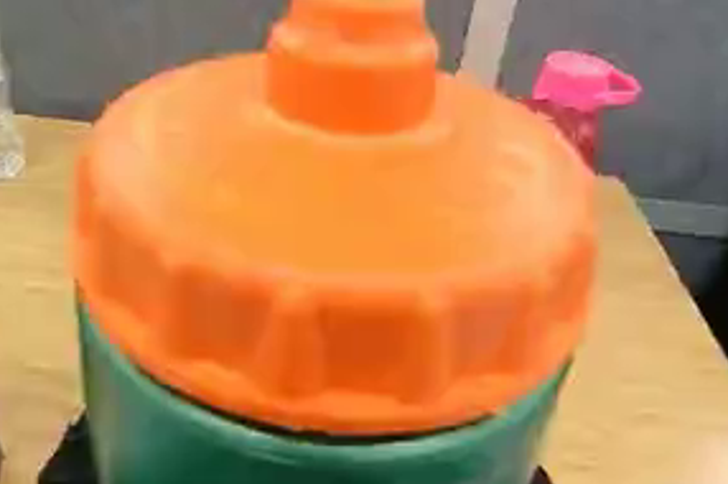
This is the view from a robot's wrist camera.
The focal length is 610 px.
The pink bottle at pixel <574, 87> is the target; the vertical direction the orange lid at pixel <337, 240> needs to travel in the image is up.
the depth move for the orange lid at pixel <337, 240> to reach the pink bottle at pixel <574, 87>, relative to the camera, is farther
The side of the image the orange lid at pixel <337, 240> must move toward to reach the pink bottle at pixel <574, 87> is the right.
